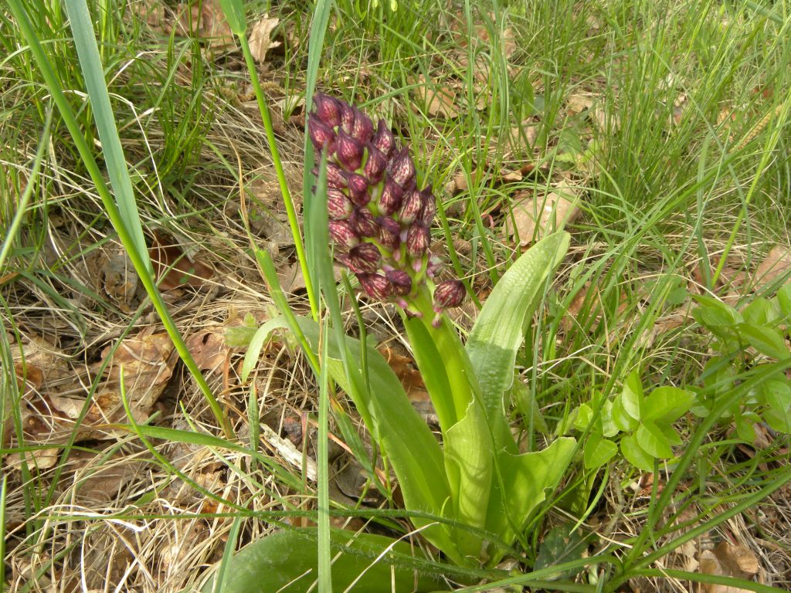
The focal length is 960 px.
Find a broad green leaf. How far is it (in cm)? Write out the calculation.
Pixel: (397, 433)
Edge pixels: (302, 317), (461, 559)
Size in the image = sqrt((461 - 302)**2 + (559 - 317)**2) = 290 px
Actual size ~ 10.9 cm
Distance = focal length * actual size / size in the image = 960 * 10.9 / 290 = 36.1 cm
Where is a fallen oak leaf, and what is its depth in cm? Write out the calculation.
Pixel: (263, 37)
Edge pixels: (256, 61), (268, 14)
Size in the image = sqrt((268 - 256)**2 + (61 - 14)**2) = 49 px
Actual size ~ 3.2 cm
Distance = focal length * actual size / size in the image = 960 * 3.2 / 49 = 62.7 cm
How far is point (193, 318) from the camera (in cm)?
48.0
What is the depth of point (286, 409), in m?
0.442
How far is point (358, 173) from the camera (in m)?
0.309
